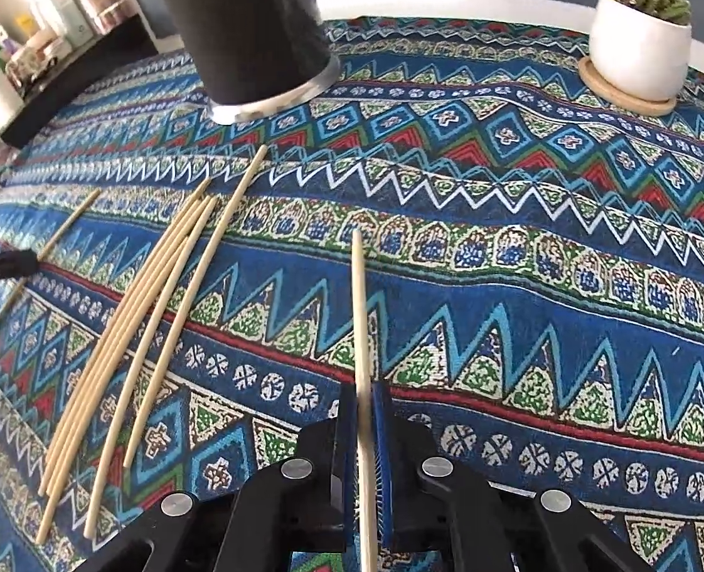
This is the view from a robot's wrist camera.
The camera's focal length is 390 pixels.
Distance of the spot at pixel (119, 249) from the lens?
(A) 418 mm
(B) 217 mm
B
Depth of the spot at pixel (278, 56) minus depth of the spot at pixel (428, 189)?
(A) 88 mm
(B) 47 mm
B
The spot at pixel (76, 161) nearer to the lens than the spot at pixel (145, 213)?
(A) No
(B) Yes
A
Depth estimate for the spot at pixel (389, 310), please.
(A) 155 mm
(B) 72 mm
A
Depth reading at the spot at pixel (397, 95)?
(A) 243 mm
(B) 390 mm
A
